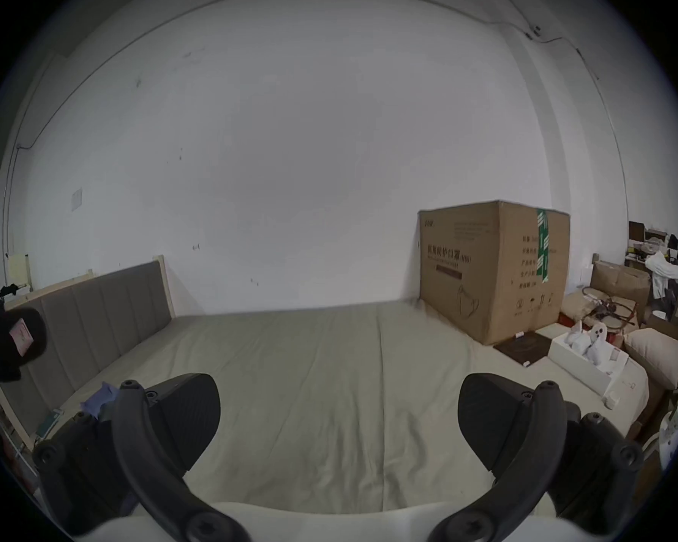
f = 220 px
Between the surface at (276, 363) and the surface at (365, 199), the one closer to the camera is the surface at (276, 363).
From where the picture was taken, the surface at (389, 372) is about 56.8 centimeters away.
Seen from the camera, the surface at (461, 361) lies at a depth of 56.2 centimeters.
